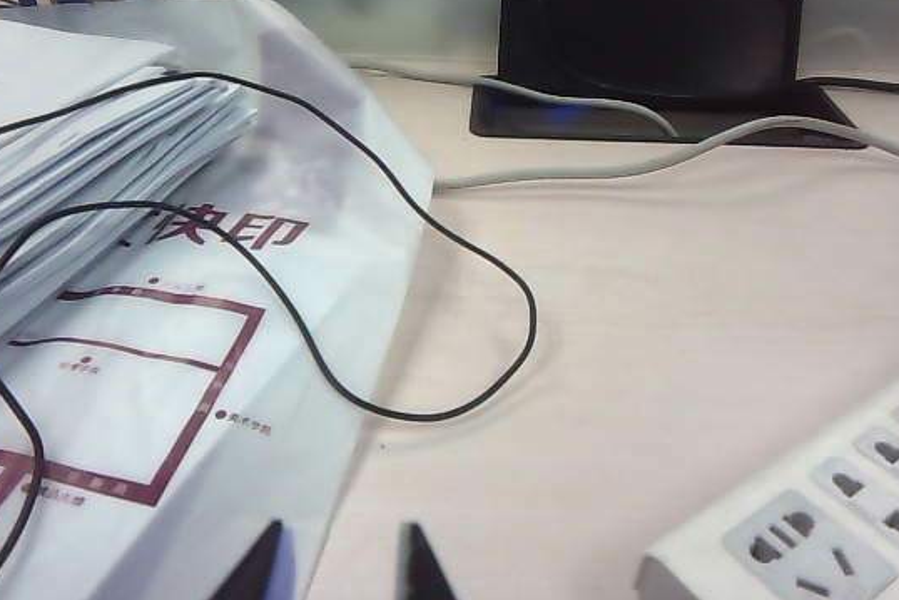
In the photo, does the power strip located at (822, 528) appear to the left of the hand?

No.

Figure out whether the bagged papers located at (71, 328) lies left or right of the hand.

I'm going with left.

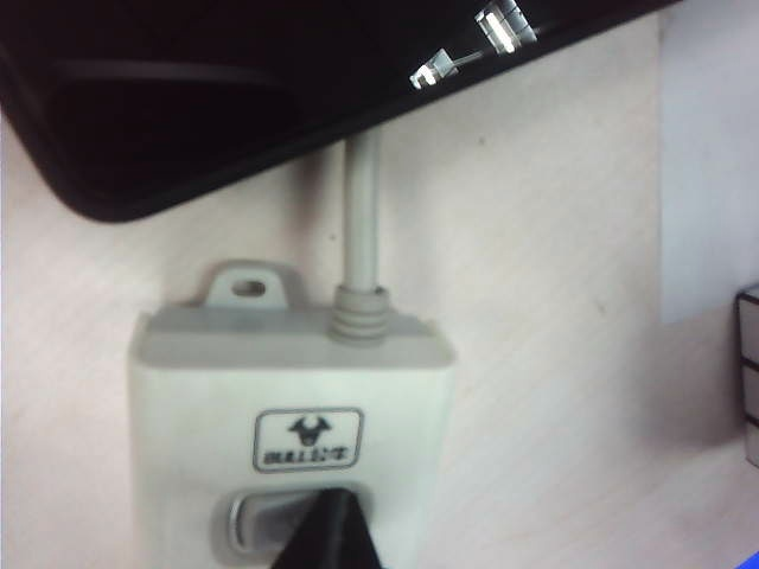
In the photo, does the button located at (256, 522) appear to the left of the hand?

Yes.

